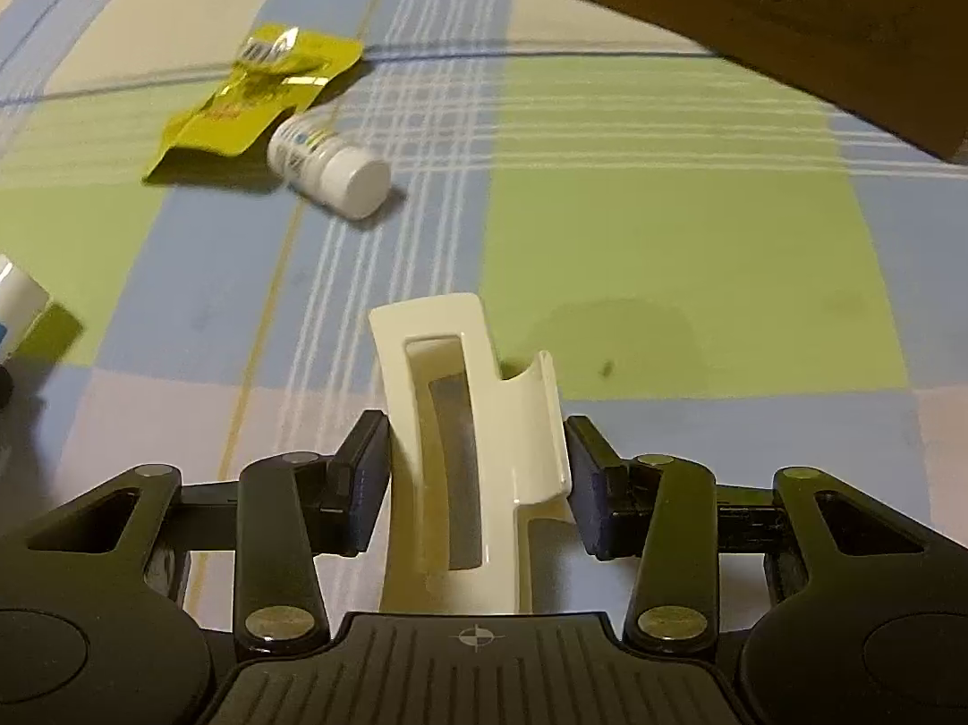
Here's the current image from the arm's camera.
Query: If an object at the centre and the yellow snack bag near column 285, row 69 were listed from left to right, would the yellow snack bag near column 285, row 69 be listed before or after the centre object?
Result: before
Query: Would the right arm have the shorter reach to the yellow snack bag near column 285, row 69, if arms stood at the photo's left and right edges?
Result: no
